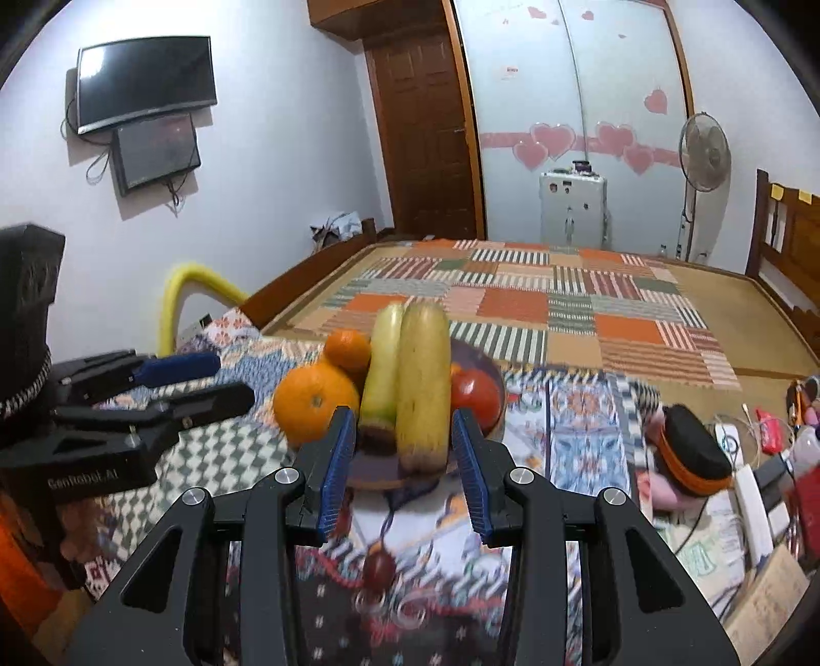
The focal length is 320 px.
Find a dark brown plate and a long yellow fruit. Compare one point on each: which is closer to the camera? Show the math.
Dark brown plate: pixel (371, 470), depth ≈ 21.8 cm
Long yellow fruit: pixel (423, 408), depth ≈ 18.9 cm
Depths: 18.9 < 21.8
Closer: long yellow fruit
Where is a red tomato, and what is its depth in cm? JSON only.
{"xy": [474, 389], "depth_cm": 21.8}
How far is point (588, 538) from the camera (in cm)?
6.2
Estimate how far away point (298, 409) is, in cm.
21.3
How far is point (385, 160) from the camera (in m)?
2.558
